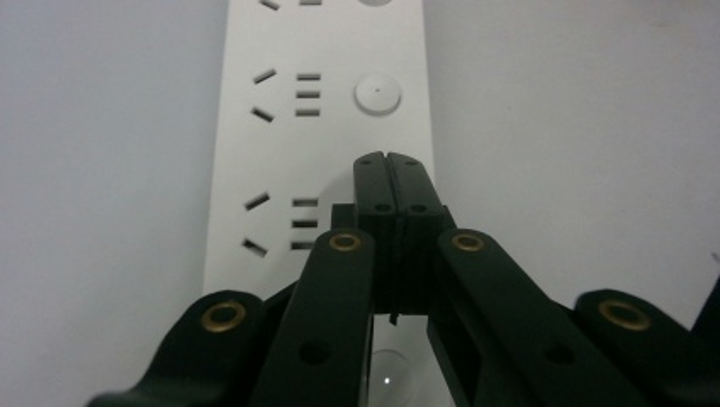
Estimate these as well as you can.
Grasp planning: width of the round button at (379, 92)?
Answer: Something like 1.4 cm.
